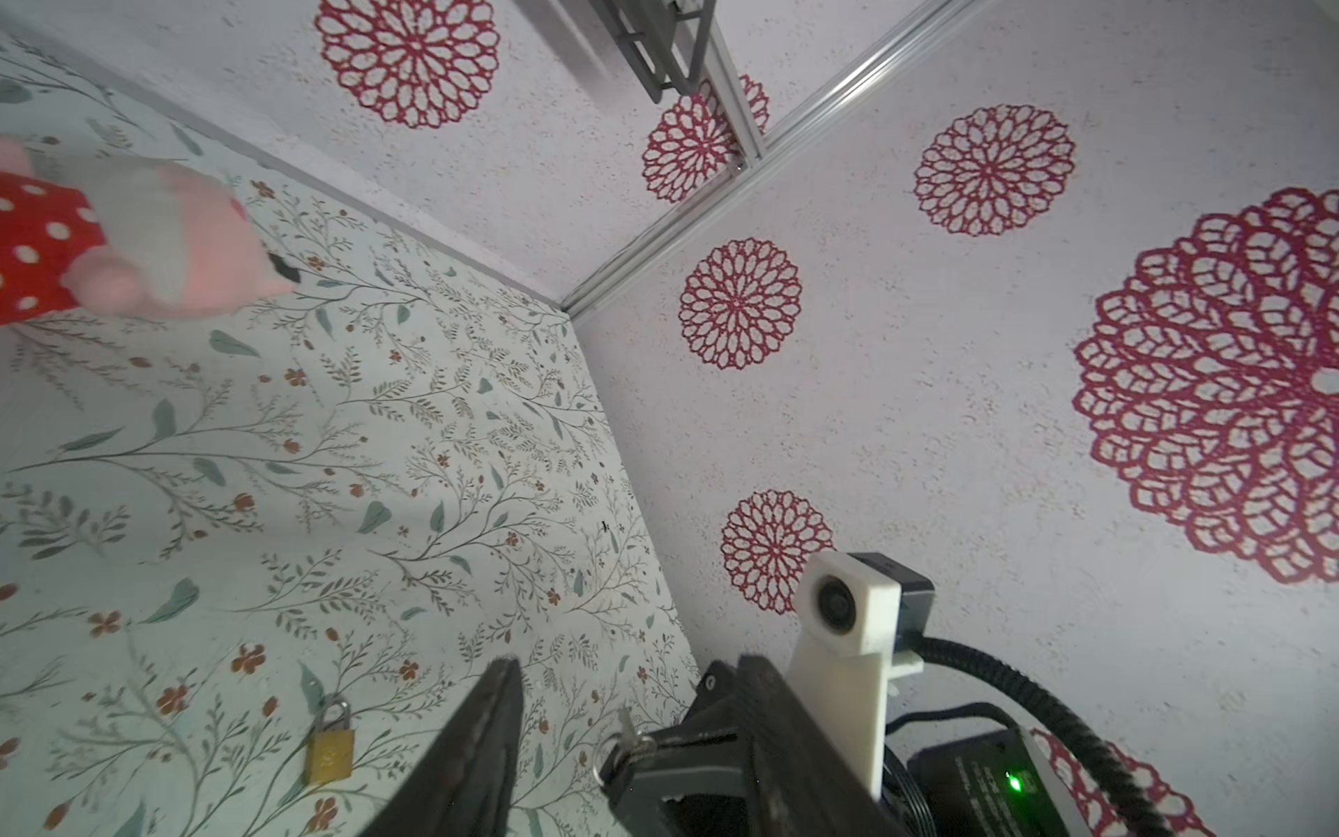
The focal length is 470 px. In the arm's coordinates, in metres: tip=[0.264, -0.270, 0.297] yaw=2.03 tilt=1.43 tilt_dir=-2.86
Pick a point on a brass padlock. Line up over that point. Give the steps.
Brass padlock: at (330, 750)
Spot straight below the gripper: below the image
Offset right in the image: about 0.073 m
Offset up in the image: about 0.059 m
Image right, in the arm's axes = (cos(yaw), sin(yaw)) = (cos(2.03), sin(2.03)) = (-0.443, 0.896)
Image up, in the arm's axes = (-sin(yaw), cos(yaw)) = (-0.896, -0.443)
Move = offset right * image right + offset up * image up = 0.073 * (-0.443, 0.896) + 0.059 * (-0.896, -0.443) = (-0.085, 0.039) m
Target = tip + move = (0.264, -0.270) + (-0.085, 0.039) = (0.179, -0.231) m
Distance to move = sqrt((-0.085)^2 + 0.039^2) = 0.094 m
Already lined up (within 0.02 m)? 0.094 >= 0.02, so no
